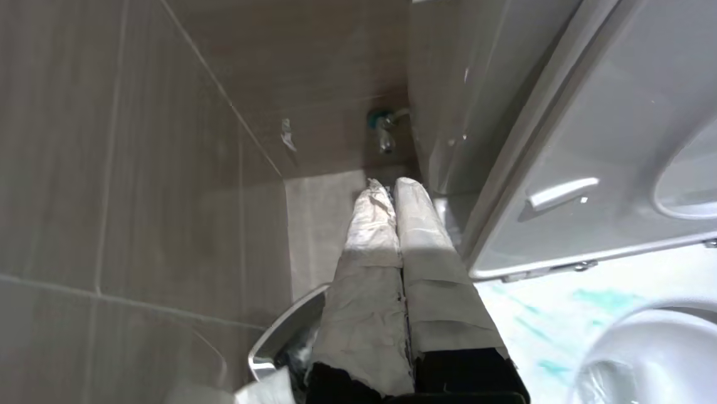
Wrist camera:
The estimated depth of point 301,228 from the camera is 97 cm.
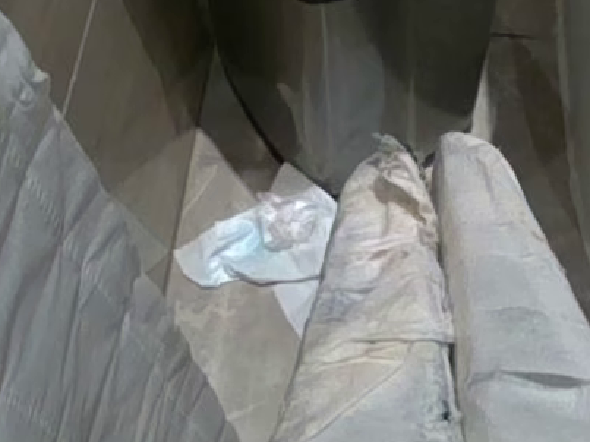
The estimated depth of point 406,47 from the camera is 64 cm.
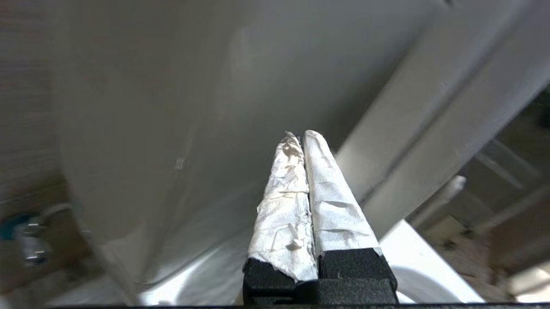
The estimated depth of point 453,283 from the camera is 42 cm.
